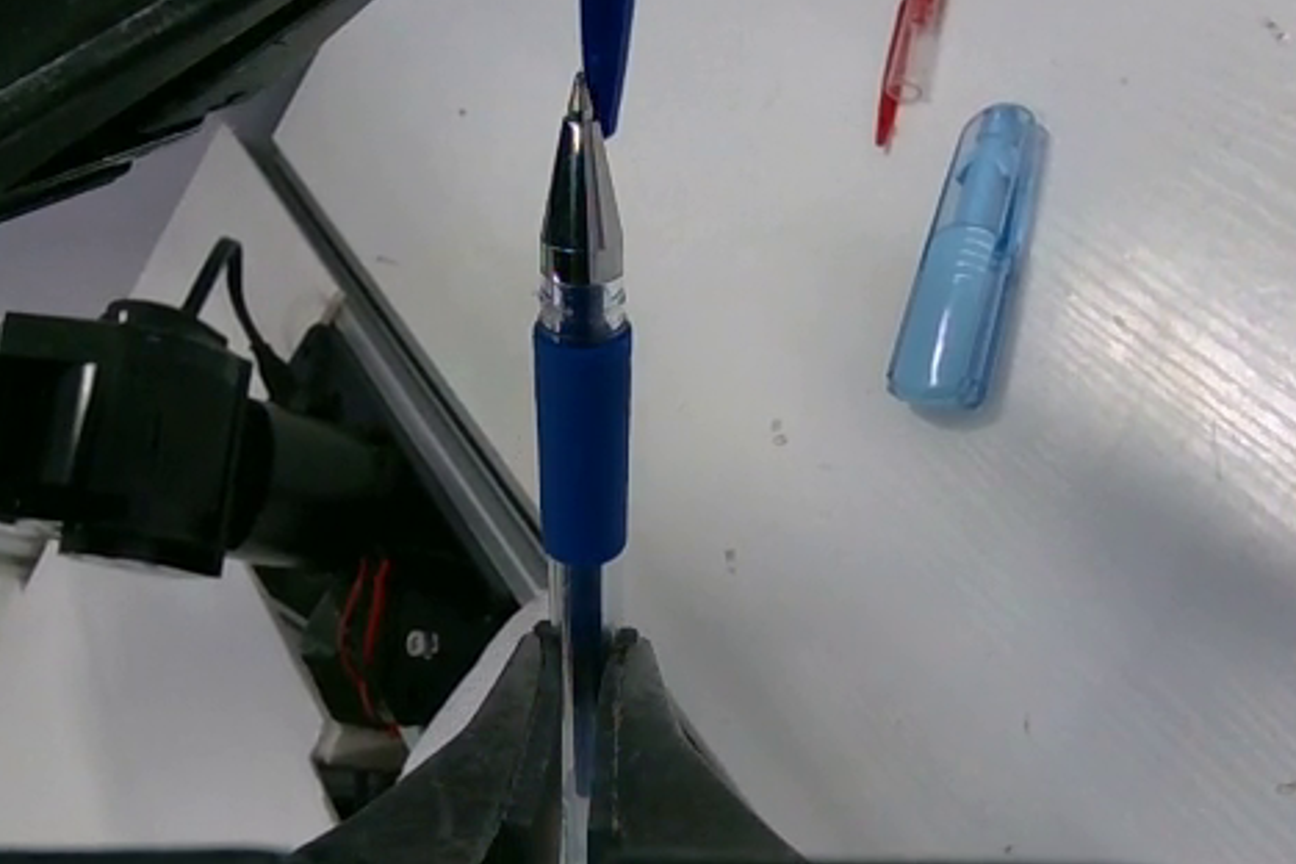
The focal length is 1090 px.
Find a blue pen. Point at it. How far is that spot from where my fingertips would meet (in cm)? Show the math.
Where the fingertips would meet: pixel (588, 664), depth ≈ 14.9 cm
Blue pen: pixel (948, 344), depth ≈ 28.5 cm
Ahead = object depth − fingertip depth = 28.5 − 14.9 = 13.6 cm
Right of the fingertips ≈ 8.9 cm
Down from the fingertips ≈ -6.6 cm
Straight-line distance = √(ahead² + right² + down²) = √(13.6² + 8.9² + (-6.6)²) = 17.5 cm
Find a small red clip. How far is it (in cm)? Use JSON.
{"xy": [923, 6], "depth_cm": 32.0}
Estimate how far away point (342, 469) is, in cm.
41.9
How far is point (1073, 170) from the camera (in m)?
0.283
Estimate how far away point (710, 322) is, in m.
0.357
